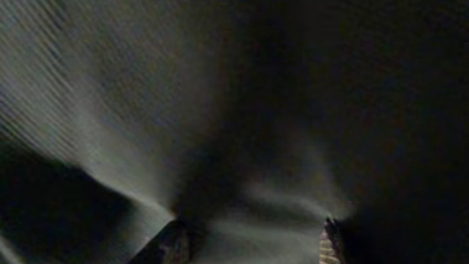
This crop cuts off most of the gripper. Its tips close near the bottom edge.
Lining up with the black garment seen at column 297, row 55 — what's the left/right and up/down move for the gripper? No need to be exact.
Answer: 0.01 m right / 0.05 m up
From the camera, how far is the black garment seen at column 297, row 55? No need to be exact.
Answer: 0.08 m
